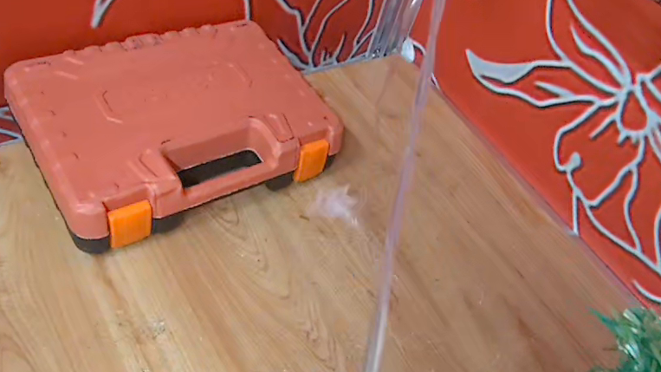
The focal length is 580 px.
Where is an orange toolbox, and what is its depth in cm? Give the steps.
Position in the image: (156, 122)
Opposite edges: (38, 166), (296, 72)
Apparent span = sqrt((296 - 38)**2 + (166 - 72)**2) = 275 px
Physical span ~ 26.4 cm
Distance from the camera = focal length * physical span / apparent span = 580 * 26.4 / 275 = 55.7 cm
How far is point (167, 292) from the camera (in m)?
0.487
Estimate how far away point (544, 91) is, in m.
0.662
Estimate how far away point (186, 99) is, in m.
0.550
